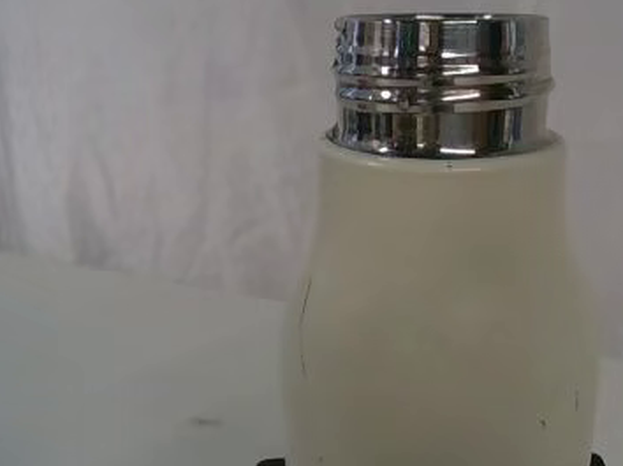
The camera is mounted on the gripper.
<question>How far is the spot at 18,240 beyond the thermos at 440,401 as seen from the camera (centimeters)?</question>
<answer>approximately 65.4 cm</answer>
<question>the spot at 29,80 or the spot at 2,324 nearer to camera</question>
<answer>the spot at 2,324</answer>
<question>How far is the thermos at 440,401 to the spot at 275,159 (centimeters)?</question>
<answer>approximately 48.6 cm</answer>
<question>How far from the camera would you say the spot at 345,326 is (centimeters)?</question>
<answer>approximately 12.2 cm</answer>
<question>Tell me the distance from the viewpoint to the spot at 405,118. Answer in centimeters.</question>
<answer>approximately 11.5 cm</answer>
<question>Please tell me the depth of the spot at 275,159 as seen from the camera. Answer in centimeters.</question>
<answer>approximately 59.3 cm</answer>
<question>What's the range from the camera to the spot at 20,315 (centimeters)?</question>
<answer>approximately 57.9 cm</answer>
